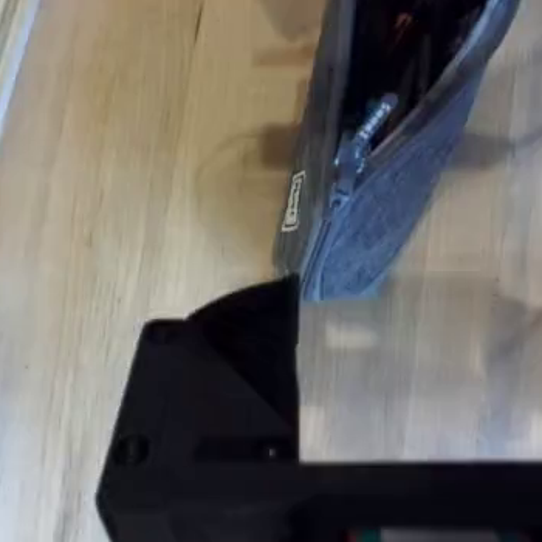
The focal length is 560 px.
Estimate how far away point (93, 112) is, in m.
0.422
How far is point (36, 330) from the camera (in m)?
0.409
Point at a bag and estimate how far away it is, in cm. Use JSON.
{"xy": [411, 36], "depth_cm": 31.5}
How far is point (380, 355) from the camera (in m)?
0.378
